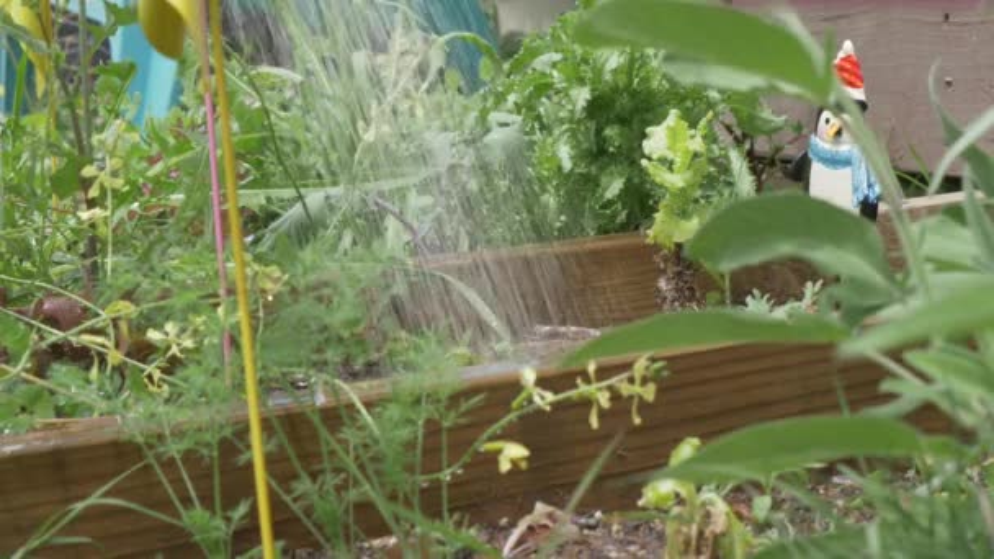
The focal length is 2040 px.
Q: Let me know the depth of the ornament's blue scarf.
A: 1.60 m.
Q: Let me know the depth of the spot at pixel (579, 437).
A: 1.28 m.
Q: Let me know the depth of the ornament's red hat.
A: 1.59 m.
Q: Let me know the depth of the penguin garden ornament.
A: 1.62 m.
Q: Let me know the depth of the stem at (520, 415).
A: 1.26 m.
